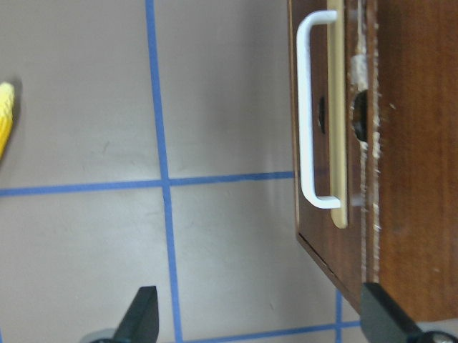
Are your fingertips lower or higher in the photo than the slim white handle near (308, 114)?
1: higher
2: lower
2

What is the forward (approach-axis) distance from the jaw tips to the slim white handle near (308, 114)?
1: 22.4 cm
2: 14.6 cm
2

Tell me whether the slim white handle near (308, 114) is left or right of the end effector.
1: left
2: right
2

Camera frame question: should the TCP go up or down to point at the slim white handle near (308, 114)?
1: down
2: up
2

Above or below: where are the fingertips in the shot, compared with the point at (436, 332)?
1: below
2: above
2

